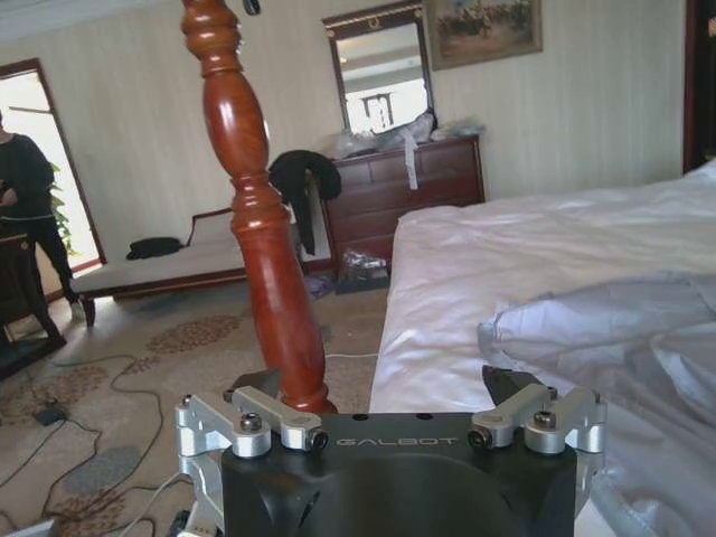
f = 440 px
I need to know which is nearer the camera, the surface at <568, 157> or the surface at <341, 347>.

The surface at <341, 347>.

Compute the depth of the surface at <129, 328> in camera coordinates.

~10.3 ft.

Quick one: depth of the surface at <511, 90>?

~11.0 ft.

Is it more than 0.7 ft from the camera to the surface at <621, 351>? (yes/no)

Yes.

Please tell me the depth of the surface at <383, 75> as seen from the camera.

~11.1 ft.

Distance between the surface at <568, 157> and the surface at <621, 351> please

~11.2 ft.

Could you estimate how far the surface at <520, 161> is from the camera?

~11.5 ft.

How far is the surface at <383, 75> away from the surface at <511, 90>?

~3.3 ft.

